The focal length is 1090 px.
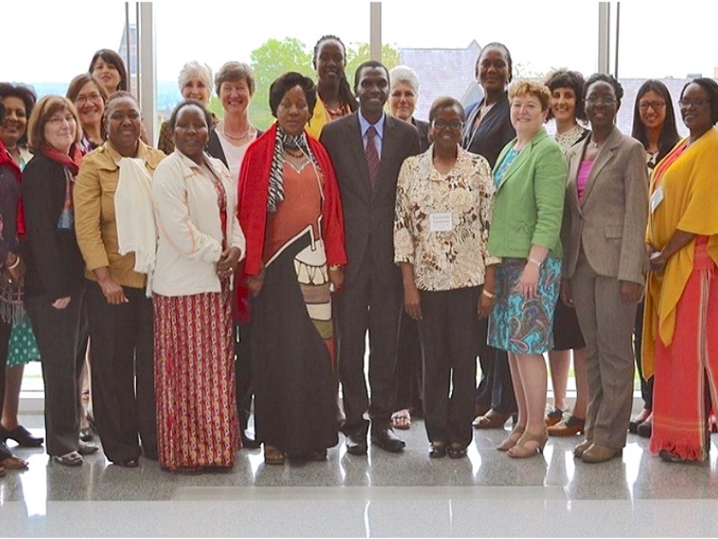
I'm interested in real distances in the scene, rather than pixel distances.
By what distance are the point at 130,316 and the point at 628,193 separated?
226 centimetres

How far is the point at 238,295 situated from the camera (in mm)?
4875

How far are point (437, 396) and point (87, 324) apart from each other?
1.64 m

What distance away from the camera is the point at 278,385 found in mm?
4890

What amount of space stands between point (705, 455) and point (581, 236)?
1.14m

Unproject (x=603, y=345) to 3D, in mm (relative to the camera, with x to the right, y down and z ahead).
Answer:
(1109, 343, 4937)

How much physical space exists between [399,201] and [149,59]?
2.31m

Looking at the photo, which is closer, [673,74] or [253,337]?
[253,337]

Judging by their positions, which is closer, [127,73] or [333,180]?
[333,180]

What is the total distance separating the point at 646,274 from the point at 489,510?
4.52 ft

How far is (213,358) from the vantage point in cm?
472

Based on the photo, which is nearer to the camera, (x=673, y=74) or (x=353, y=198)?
(x=353, y=198)

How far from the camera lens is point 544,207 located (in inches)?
186

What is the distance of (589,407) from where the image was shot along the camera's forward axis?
5.15 meters

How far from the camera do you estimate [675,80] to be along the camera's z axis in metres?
6.45

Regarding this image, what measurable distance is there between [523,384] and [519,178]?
3.15ft

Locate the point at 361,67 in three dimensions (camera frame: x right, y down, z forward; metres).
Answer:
(0.01, -0.95, 5.13)

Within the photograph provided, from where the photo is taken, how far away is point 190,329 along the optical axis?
467cm

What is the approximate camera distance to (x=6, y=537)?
398 cm

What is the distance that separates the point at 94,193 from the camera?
464 centimetres

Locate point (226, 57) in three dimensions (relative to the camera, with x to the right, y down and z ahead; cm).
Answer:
(-79, -127, 653)
